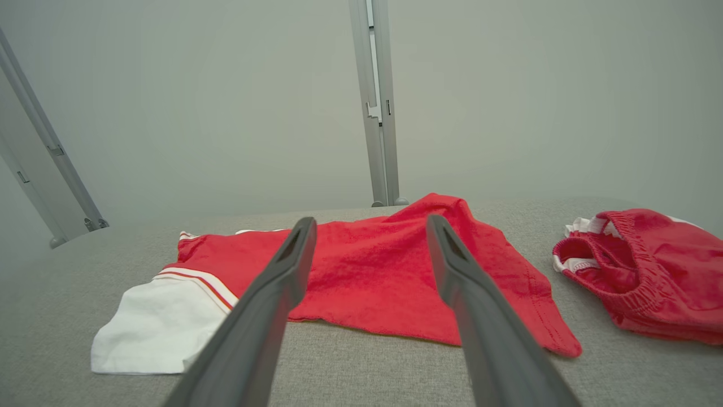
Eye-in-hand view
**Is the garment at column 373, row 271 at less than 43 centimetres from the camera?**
Yep

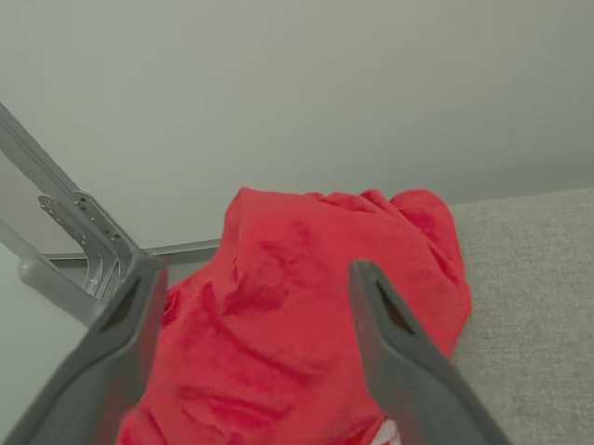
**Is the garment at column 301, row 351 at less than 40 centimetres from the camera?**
Yep

